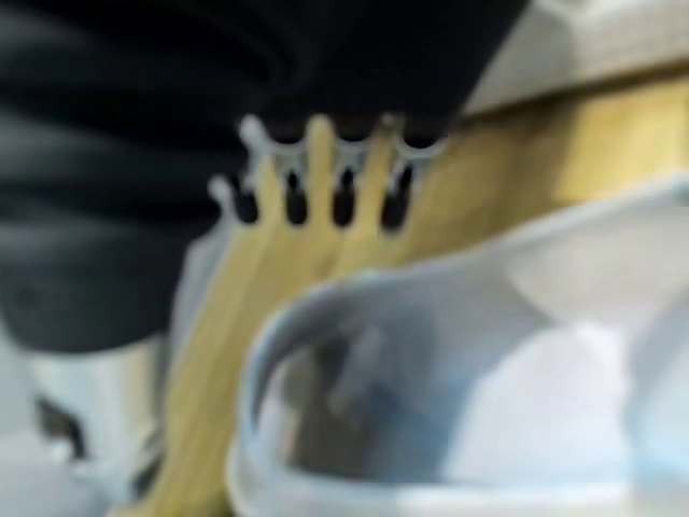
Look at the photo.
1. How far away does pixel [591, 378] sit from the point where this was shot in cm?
14.8 cm
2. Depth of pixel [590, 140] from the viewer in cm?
19.3 cm
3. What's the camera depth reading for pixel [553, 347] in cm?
16.0 cm
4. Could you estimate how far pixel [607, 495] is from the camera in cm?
10.1 cm
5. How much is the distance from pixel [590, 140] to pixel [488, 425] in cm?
16.8 cm
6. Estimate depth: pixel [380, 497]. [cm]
11.7 cm
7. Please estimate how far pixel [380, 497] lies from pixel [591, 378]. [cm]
10.5 cm
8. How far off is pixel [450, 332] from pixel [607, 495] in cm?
9.1 cm
